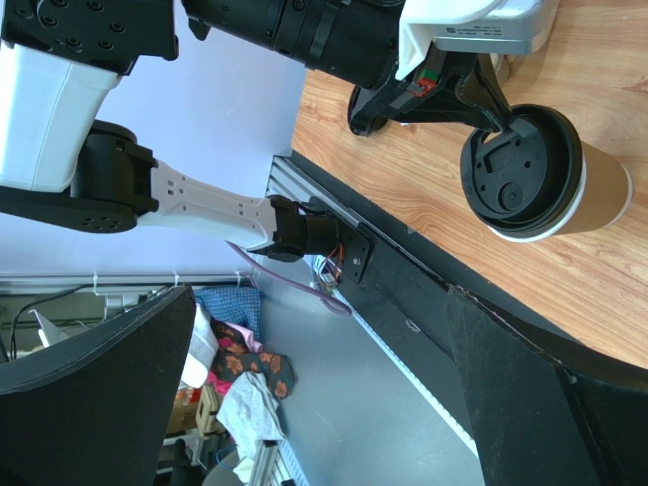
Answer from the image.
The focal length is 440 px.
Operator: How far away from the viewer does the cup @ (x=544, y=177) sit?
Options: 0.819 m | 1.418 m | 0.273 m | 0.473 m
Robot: 0.273 m
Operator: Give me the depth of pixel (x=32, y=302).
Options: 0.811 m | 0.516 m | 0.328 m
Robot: 0.811 m
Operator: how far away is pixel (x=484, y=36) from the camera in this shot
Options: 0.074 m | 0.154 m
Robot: 0.154 m
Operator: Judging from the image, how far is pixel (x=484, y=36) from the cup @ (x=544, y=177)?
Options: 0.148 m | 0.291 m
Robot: 0.148 m
